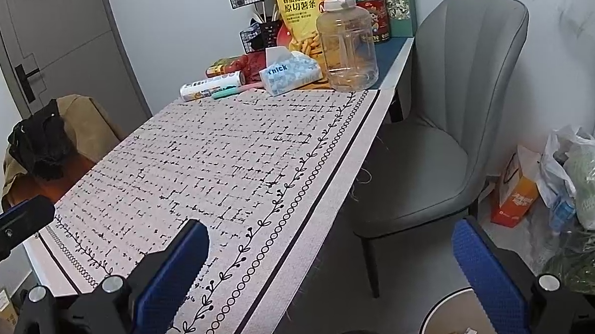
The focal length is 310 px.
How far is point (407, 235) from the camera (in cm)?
117.3
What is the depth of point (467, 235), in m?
0.10
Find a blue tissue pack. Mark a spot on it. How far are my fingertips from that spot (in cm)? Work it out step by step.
Where the fingertips would meet: at (332, 216), depth ≈ 12.9 cm
Blue tissue pack: at (287, 76), depth ≈ 74.5 cm
Ahead = object depth − fingertip depth = 74.5 − 12.9 = 61.6 cm
Right of the fingertips ≈ -10.5 cm
Down from the fingertips ≈ -17.1 cm
Total distance = √(ahead² + right² + down²) = √(61.6² + (-10.5)² + (-17.1)²) = 64.8 cm
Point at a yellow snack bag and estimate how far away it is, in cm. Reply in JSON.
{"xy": [302, 8], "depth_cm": 83.4}
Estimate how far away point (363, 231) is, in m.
0.76
